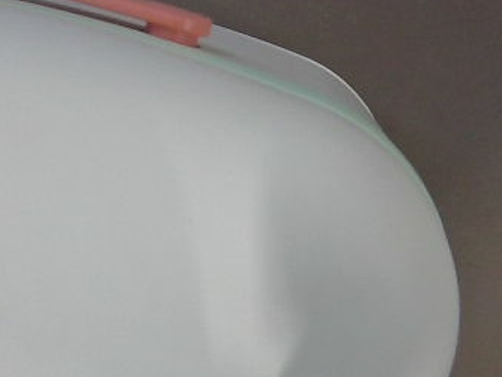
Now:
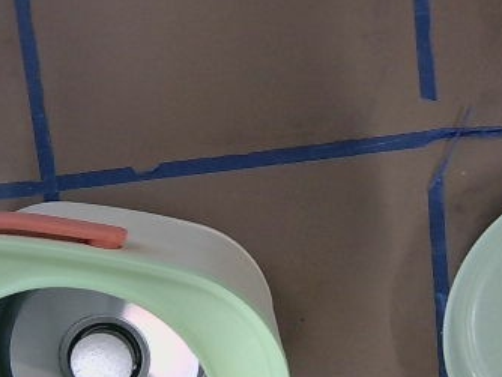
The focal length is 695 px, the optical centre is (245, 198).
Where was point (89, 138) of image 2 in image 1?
out of view
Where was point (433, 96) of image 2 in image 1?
out of view
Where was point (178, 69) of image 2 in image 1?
out of view
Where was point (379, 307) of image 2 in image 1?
out of view
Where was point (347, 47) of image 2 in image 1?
out of view
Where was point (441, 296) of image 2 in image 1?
out of view
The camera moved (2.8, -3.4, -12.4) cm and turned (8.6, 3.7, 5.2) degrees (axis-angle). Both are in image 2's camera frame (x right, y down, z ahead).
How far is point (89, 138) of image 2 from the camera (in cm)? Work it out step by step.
In image 1: out of view, so can't triangulate
Estimated depth ≈ 44.0 cm
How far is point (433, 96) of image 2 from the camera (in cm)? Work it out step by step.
In image 1: out of view, so can't triangulate
Estimated depth ≈ 43.5 cm
